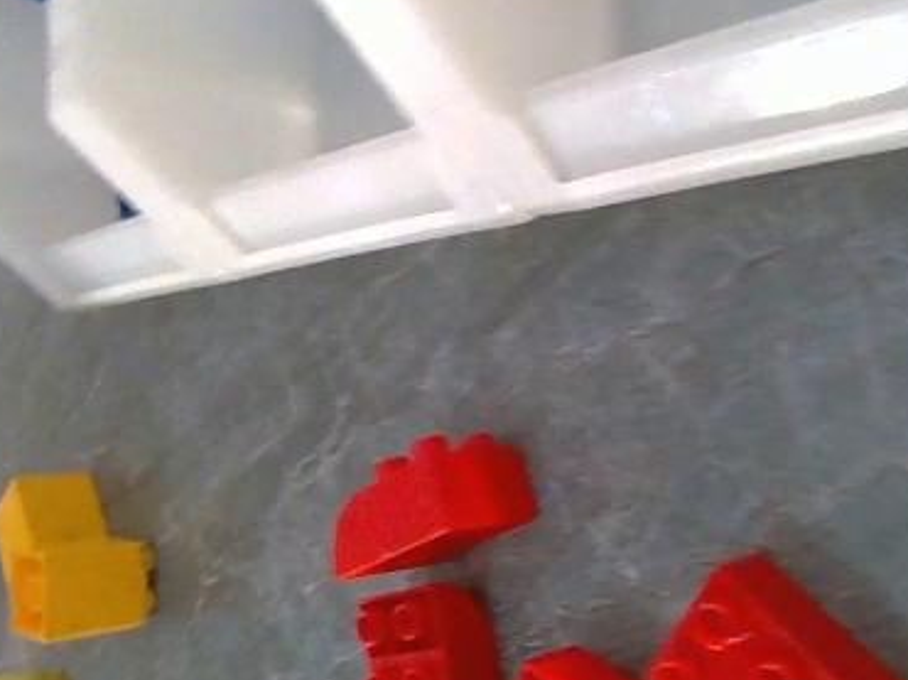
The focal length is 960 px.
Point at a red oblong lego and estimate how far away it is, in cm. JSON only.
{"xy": [430, 506], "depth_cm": 22.7}
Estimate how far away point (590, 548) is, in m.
0.235
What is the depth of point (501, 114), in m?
0.190
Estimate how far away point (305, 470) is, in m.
0.313
